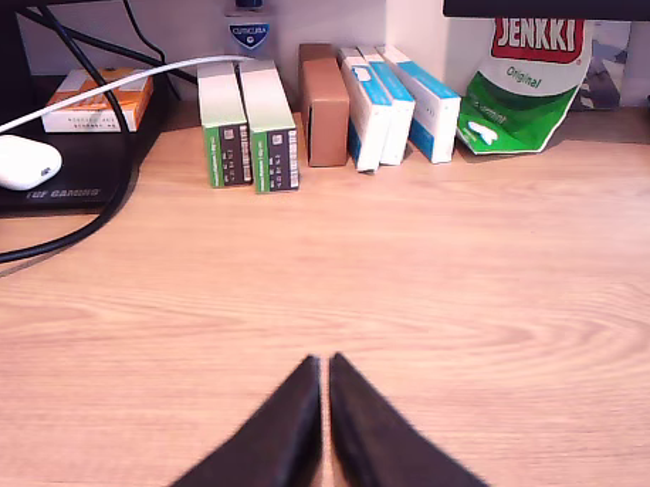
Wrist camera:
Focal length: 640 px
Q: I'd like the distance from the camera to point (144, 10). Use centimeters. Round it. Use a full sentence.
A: Looking through the camera, point (144, 10) is about 56 centimeters away.
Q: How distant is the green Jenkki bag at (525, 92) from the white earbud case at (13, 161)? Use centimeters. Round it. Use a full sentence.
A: The vector from the white earbud case at (13, 161) to the green Jenkki bag at (525, 92) has a length of 40 centimeters.
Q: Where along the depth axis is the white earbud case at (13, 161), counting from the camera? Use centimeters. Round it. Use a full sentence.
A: In this image, the depth of the white earbud case at (13, 161) is roughly 43 centimeters.
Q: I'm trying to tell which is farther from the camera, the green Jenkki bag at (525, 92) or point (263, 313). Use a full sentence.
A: In terms of distance to the camera, between the green Jenkki bag at (525, 92) and point (263, 313) the larger belongs to the green Jenkki bag at (525, 92).
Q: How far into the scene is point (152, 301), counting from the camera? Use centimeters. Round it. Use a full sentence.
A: Seen from the camera, point (152, 301) lies at a depth of 36 centimeters.
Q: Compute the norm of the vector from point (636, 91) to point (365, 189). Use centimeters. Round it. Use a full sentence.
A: Measured point to point, point (636, 91) and point (365, 189) are 30 centimeters apart.
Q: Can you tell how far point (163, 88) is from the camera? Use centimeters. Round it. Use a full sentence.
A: The depth of point (163, 88) is 58 centimeters.
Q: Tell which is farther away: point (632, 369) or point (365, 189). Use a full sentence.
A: Of point (632, 369) and point (365, 189), the one sitting further away is point (365, 189).
